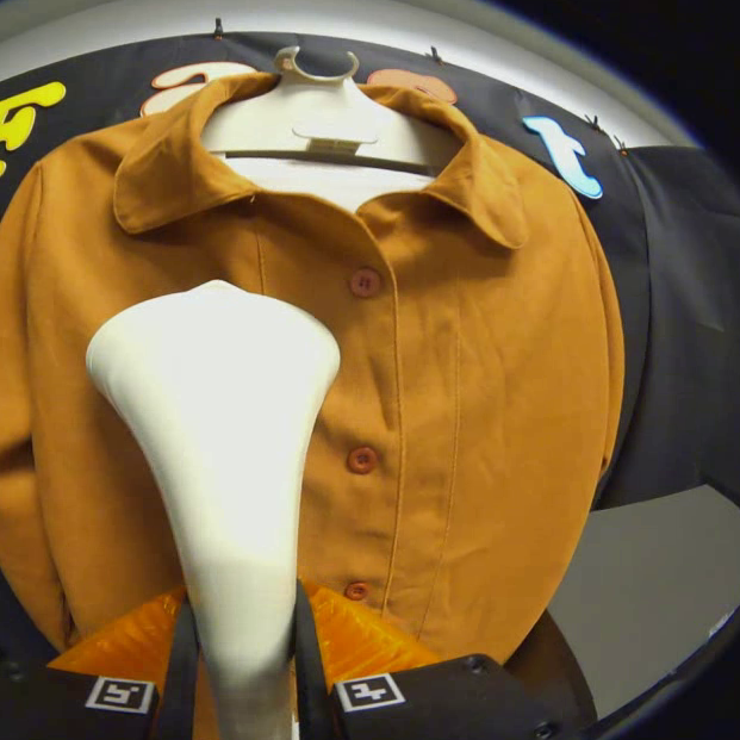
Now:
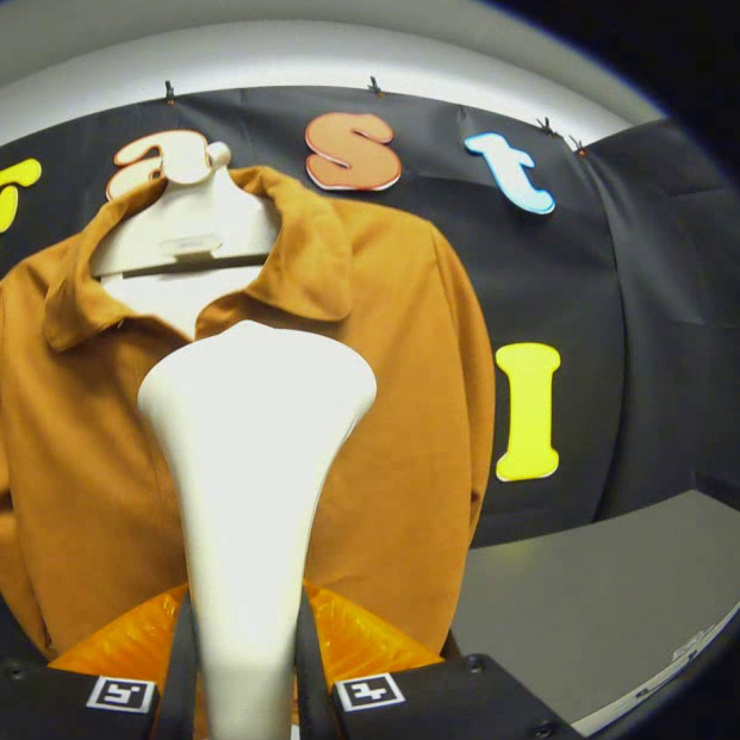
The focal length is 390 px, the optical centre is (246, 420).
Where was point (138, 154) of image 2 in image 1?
[180, 79]
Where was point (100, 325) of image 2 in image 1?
[225, 196]
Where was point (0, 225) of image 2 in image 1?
[11, 144]
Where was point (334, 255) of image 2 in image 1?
[503, 182]
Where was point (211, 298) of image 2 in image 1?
[373, 193]
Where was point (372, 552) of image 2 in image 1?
[510, 522]
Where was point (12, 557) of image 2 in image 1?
[28, 532]
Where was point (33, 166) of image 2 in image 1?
[57, 88]
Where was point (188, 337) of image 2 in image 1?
[355, 230]
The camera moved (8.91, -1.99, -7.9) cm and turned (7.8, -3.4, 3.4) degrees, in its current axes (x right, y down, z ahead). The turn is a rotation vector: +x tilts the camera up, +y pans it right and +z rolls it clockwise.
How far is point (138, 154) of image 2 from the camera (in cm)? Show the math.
In image 1: (180, 79)
Lens distortion: too large to triangulate
Depth by eye: about 60.2 cm
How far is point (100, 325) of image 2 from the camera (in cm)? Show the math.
In image 1: (225, 196)
Lens distortion: too large to triangulate
Depth by eye: about 23.6 cm
